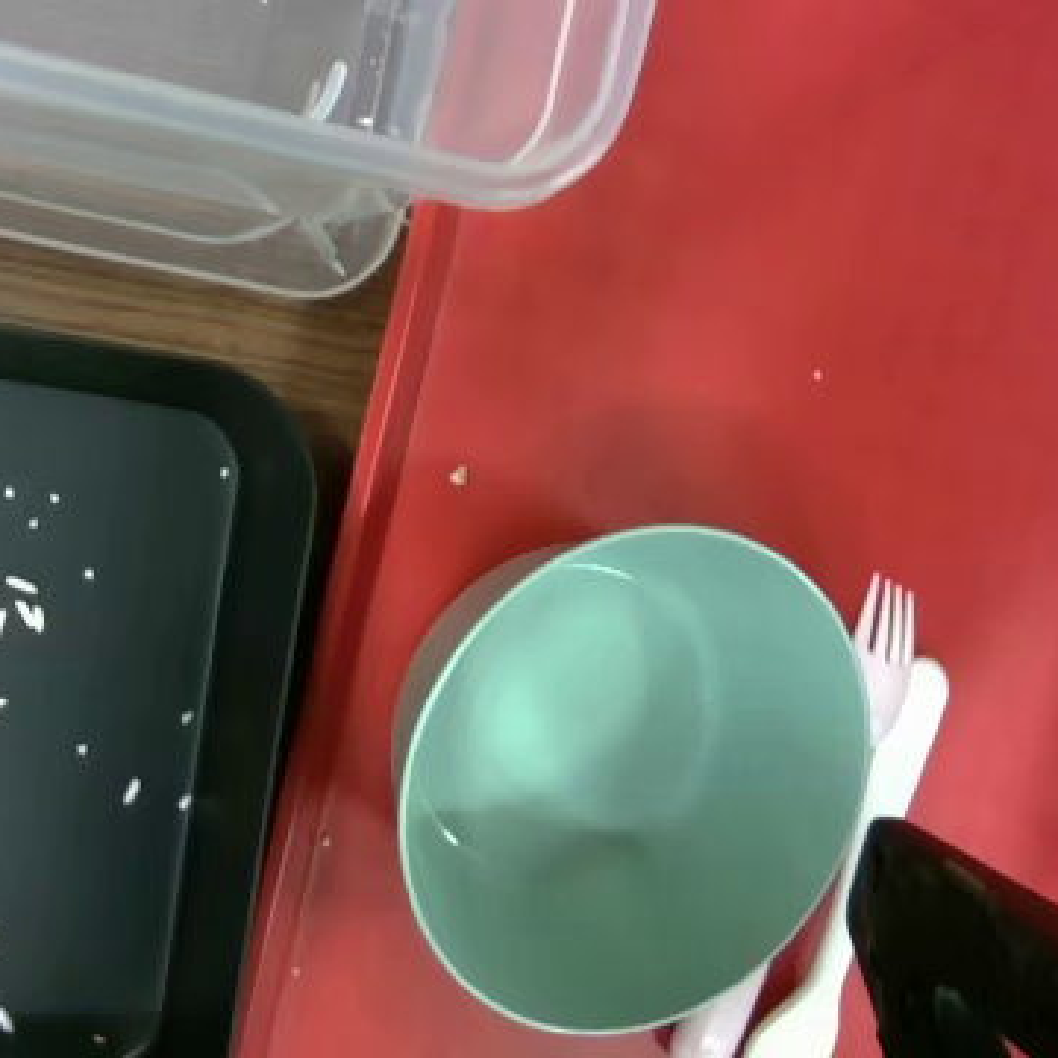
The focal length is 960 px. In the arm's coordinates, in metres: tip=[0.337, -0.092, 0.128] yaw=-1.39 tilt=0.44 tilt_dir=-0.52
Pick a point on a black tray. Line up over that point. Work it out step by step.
Black tray: pixel (151, 436)
Going straight down, the gripper lands at: (243, 618)
Error right in the image: about -0.018 m
Error up in the image: about 0.040 m
Image right, in the arm's axes = (cos(yaw), sin(yaw)) = (cos(-1.39), sin(-1.39)) = (0.180, -0.984)
Image up, in the arm's axes = (-sin(yaw), cos(yaw)) = (0.984, 0.180)
Move = error right * image right + error up * image up = -0.018 * (0.180, -0.984) + 0.040 * (0.984, 0.180) = (0.036, 0.025) m
Goal = tip + move = (0.337, -0.092) + (0.036, 0.025) = (0.373, -0.067) m
Distance to move = sqrt(0.036^2 + 0.025^2) = 0.044 m
Lined up before the move (within 0.02 m)? 0.044 >= 0.02, so no
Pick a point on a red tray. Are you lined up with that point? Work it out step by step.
Red tray: pixel (894, 327)
Going straight down, the gripper lands at: (243, 618)
Error right in the image: about 0.186 m
Error up in the image: about 0.071 m
Image right, in the arm's axes = (cos(yaw), sin(yaw)) = (cos(-1.39), sin(-1.39)) = (0.180, -0.984)
Image up, in the arm's axes = (-sin(yaw), cos(yaw)) = (0.984, 0.180)
Move = error right * image right + error up * image up = 0.186 * (0.180, -0.984) + 0.071 * (0.984, 0.180) = (0.103, -0.170) m
Goal = tip + move = (0.337, -0.092) + (0.103, -0.170) = (0.440, -0.262) m
Distance to move = sqrt(0.103^2 + (-0.170)^2) = 0.199 m
Lined up (within 0.02 m)? 0.199 >= 0.02, so no
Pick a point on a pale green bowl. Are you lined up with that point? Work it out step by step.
Pale green bowl: pixel (633, 745)
Going straight down, the gripper lands at: (243, 618)
Error right in the image: about 0.108 m
Error up in the image: about -0.045 m
Image right, in the arm's axes = (cos(yaw), sin(yaw)) = (cos(-1.39), sin(-1.39)) = (0.180, -0.984)
Image up, in the arm's axes = (-sin(yaw), cos(yaw)) = (0.984, 0.180)
Move = error right * image right + error up * image up = 0.108 * (0.180, -0.984) + (-0.045) * (0.984, 0.180) = (-0.025, -0.114) m
Goal = tip + move = (0.337, -0.092) + (-0.025, -0.114) = (0.312, -0.206) m
Distance to move = sqrt((-0.025)^2 + (-0.114)^2) = 0.117 m
Lined up (within 0.02 m)? 0.117 >= 0.02, so no
